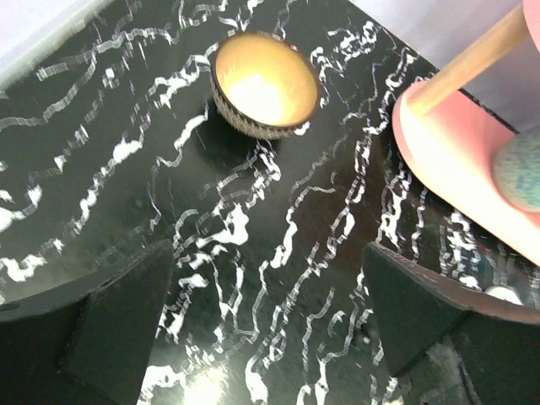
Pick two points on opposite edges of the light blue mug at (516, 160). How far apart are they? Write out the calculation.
True span ≈ 9.3 cm
Endpoints: (516, 134), (516, 207)
Span in pixels = 207 - 134 = 73 px
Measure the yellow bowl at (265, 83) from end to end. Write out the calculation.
True span ≈ 10.8 cm
Endpoints: (221, 44), (302, 125)
Span in pixels = √((302 - 221)² + (125 - 44)²) = 115 px
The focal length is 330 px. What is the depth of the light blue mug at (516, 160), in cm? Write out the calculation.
Depth = focal length · true span / span in pixels = 330 · 9.3 / 73 = 42.0 cm
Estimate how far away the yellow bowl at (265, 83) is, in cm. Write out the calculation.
Depth = focal length · true span / span in pixels = 330 · 10.8 / 115 = 31.0 cm
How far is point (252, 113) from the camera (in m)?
0.335
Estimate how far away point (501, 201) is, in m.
0.430
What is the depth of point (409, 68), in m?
0.499
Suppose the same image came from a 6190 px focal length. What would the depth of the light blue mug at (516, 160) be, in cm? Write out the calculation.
Depth = focal length · true span / span in pixels = 6190 · 9.3 / 73 = 788.6 cm
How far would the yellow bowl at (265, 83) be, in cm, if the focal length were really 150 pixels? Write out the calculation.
Depth = focal length · true span / span in pixels = 150 · 10.8 / 115 = 14.1 cm
